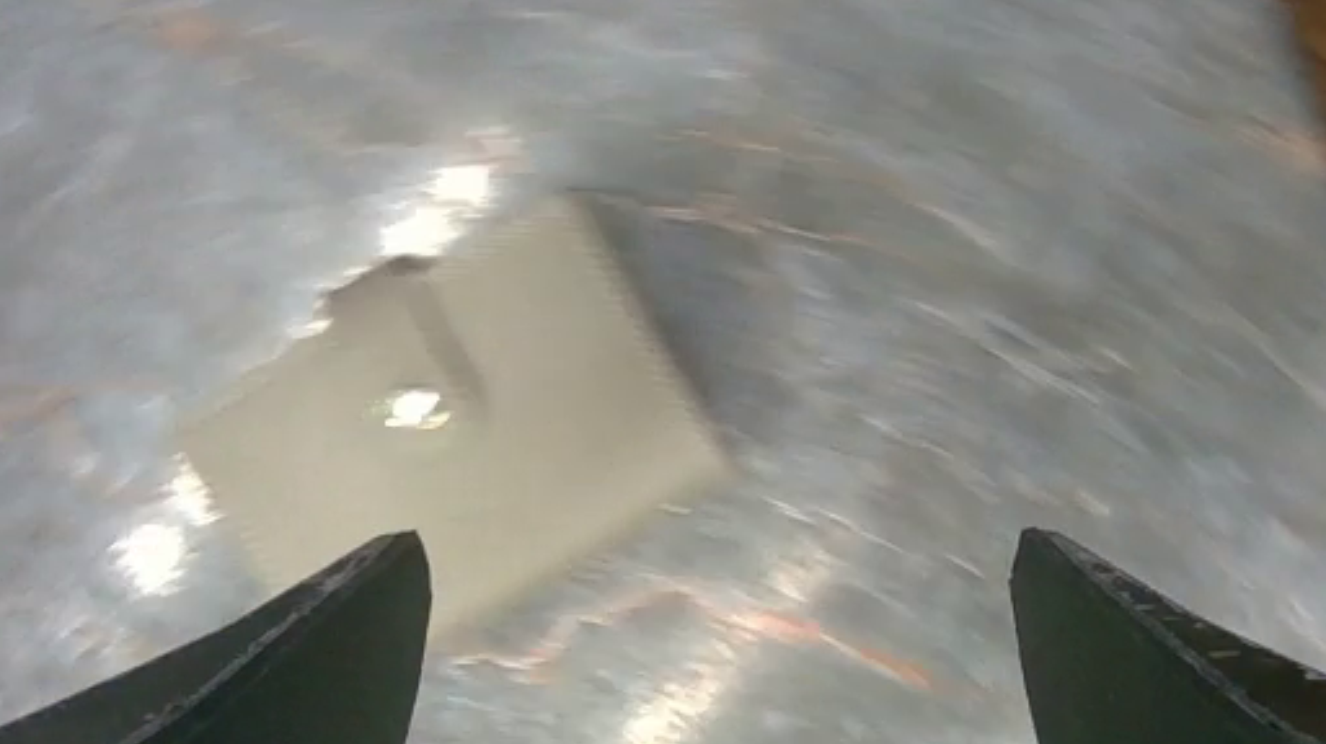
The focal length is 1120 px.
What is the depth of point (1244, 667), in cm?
9.9
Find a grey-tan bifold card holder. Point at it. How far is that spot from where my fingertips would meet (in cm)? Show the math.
Where the fingertips would meet: at (719, 564), depth ≈ 14.9 cm
Grey-tan bifold card holder: at (476, 419), depth ≈ 25.0 cm
Ahead = object depth − fingertip depth = 25.0 − 14.9 = 10.1 cm
Right of the fingertips ≈ -5.5 cm
Down from the fingertips ≈ -2.0 cm
Straight-line distance = √(ahead² + right² + down²) = √(10.1² + (-5.5)² + (-2.0)²) = 11.7 cm
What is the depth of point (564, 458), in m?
0.26
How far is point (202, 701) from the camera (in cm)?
9.0
